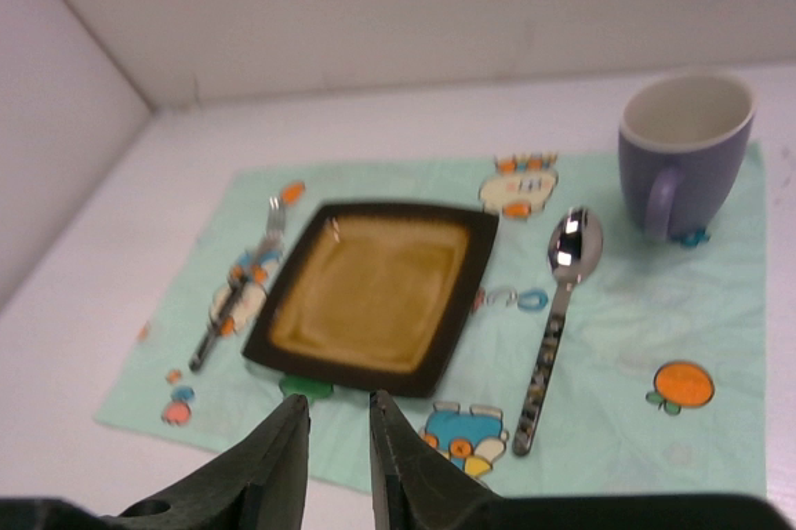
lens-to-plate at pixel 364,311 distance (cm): 49.1
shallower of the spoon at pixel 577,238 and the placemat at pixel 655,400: placemat
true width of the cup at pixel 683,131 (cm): 8.0
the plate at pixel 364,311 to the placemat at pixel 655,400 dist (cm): 24.1
